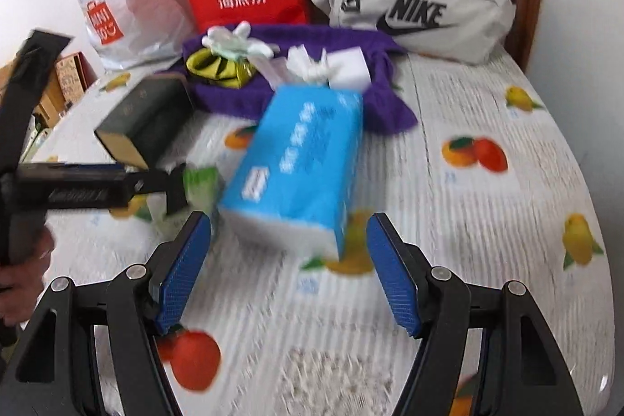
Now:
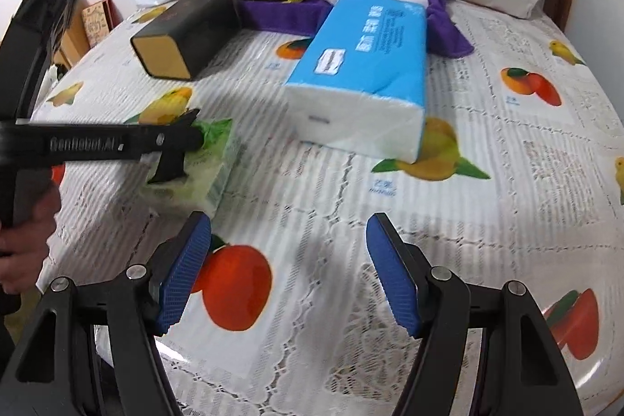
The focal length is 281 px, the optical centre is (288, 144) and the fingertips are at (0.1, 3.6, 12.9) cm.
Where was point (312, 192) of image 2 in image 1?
[249, 289]
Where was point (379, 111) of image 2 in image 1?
[298, 231]
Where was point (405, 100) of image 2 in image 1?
[318, 224]
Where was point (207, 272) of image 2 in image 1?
[173, 349]
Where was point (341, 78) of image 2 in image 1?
[263, 206]
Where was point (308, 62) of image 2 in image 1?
[237, 184]
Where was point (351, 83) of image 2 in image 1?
[272, 209]
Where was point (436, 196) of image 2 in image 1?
[356, 290]
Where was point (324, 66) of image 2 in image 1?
[250, 191]
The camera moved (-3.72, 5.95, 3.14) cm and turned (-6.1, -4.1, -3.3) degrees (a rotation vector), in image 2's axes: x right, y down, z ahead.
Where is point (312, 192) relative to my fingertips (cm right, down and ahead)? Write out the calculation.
In image 1: (249, 289)
Lens distortion: too large to triangulate
Estimated depth ≈ 18.0 cm
Right of the camera = (x - centre x) · depth / focal length = (312 - 288) · 18.0 / 281 = 1.5 cm
Down from the camera = (y - centre y) · depth / focal length = (192 - 144) · 18.0 / 281 = 3.1 cm
From the fingertips = (right, down, depth) - fingertips = (1.5, 3.1, 18.0) - (0.1, 3.6, 12.9) = (1.4, -0.5, 5.1) cm
If I closed now, would that point be between the fingertips? no
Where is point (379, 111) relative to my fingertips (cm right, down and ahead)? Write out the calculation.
In image 1: (298, 231)
Lens distortion: small
Corrected for the turn = (298, 231) rotated by (6.1, 4.1, 3.3) degrees = (314, 200)
Disparity in y = 200 - 111 = 89 px
Pixels from centre = 200 - 144 = 56 px
Depth = (focal length · move down - pixels from centre · move ahead) / disparity = (281 · 5.95 - 56 · 3.14) / 89 = (1671.95 - 175.84) / 89 = 1496.11 / 89 = 16.8 cm
Right of the camera ≈ 5.6 cm
Down from the camera ≈ -2.0 cm
From the fingertips = (right, down, depth) - fingertips = (5.6, -2.0, 16.8) - (0.1, 3.6, 12.9) = (5.5, -5.6, 3.9) cm
If I closed now, would that point be between the fingertips? no
